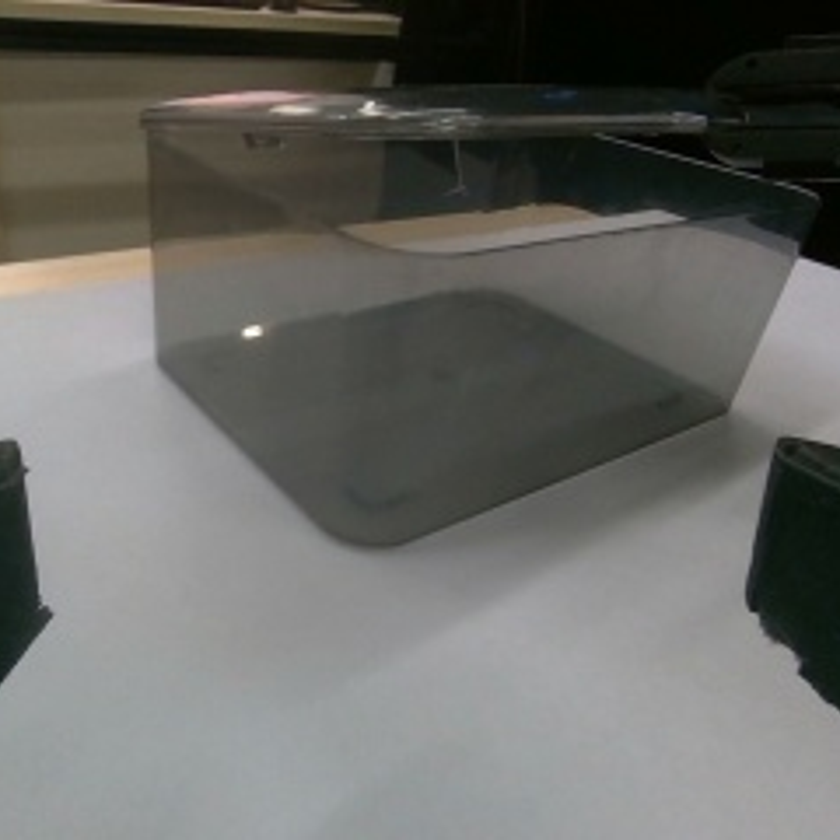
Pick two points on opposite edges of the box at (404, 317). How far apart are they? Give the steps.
Physical size ≈ 25.2 cm
Edge pixels: (157, 324), (773, 308)
Size in pixels = √((773 - 157)² + (324 - 308)²) = 616 px
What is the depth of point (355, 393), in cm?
21.7
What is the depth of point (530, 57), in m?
1.410
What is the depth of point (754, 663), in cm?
21.6
